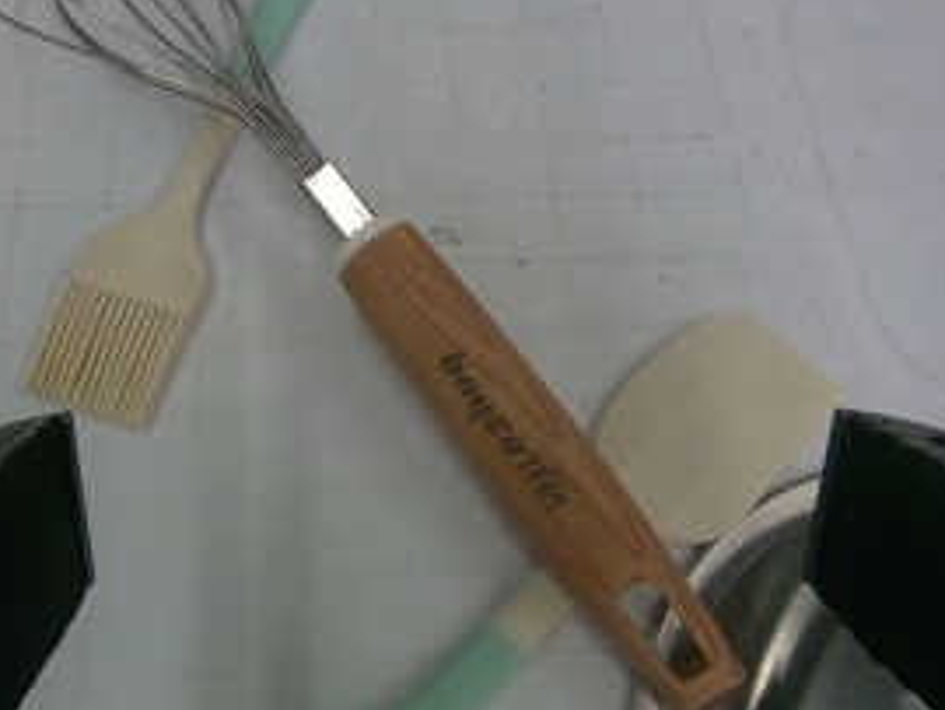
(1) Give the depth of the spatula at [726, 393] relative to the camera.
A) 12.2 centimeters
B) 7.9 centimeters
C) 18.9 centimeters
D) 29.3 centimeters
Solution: C)
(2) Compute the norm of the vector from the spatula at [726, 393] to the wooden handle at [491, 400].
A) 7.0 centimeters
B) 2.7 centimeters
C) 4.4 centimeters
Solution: A)
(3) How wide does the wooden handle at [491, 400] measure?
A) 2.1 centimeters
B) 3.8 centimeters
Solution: A)
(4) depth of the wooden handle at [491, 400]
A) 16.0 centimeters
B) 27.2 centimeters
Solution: A)
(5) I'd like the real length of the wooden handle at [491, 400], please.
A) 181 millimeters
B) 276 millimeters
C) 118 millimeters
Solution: C)
